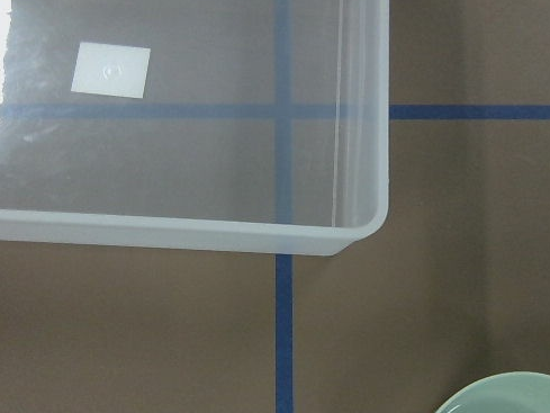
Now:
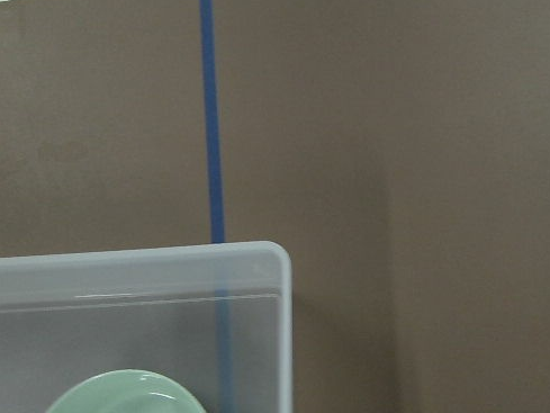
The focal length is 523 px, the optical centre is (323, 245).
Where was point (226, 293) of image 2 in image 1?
out of view
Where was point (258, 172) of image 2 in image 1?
out of view
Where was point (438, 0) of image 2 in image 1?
out of view
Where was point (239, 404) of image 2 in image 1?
[297, 43]
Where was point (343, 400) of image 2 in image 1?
[407, 51]
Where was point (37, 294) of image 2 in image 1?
out of view
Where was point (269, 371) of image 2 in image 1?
[332, 17]
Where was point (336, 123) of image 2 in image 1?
out of view
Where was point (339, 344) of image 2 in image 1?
[406, 1]
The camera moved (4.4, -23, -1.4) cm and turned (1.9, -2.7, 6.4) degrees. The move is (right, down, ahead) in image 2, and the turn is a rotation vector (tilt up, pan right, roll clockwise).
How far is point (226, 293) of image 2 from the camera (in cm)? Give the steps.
Same point in image 1: out of view, so can't triangulate
Depth by eye ≈ 38.1 cm
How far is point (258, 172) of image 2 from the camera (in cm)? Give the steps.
Same point in image 1: out of view, so can't triangulate
Depth by eye ≈ 40.2 cm
